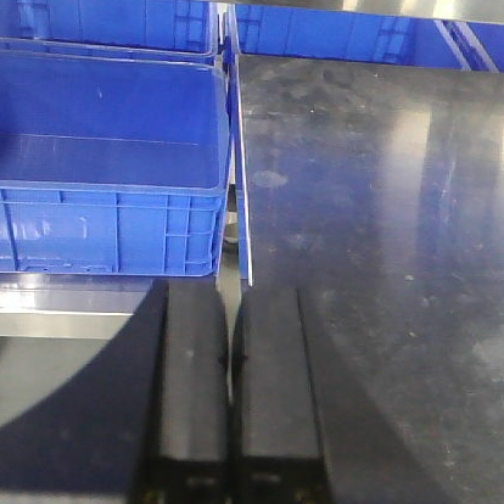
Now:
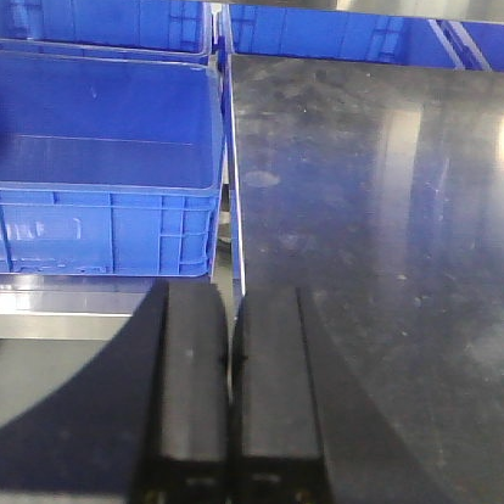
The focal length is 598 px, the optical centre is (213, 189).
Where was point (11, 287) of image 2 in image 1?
[17, 286]
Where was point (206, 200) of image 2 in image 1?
[212, 200]
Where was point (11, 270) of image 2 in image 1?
[17, 269]
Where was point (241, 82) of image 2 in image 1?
[249, 82]
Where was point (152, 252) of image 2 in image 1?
[158, 252]
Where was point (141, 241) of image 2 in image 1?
[147, 241]
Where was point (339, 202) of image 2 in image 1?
[346, 202]
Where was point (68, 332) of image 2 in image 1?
[74, 331]
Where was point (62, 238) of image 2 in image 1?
[68, 237]
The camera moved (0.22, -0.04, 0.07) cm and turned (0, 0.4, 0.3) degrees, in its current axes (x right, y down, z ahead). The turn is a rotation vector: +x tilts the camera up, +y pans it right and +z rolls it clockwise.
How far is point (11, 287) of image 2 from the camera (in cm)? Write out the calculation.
In image 1: (17, 286)
Lens distortion: small
With the camera's turn undone = (17, 286) rotated by (0, -0.4, -0.3) degrees = (13, 287)
Disparity in x = 13 - 11 = 2 px, too small to triangulate
Estimated depth ≈ 80.5 cm
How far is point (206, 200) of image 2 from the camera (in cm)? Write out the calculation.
In image 1: (212, 200)
Lens distortion: small
With the camera's turn undone = (212, 200) rotated by (0, -0.4, -0.3) degrees = (208, 200)
Disparity in x = 208 - 206 = 2 px, too small to triangulate
Estimated depth ≈ 75.8 cm
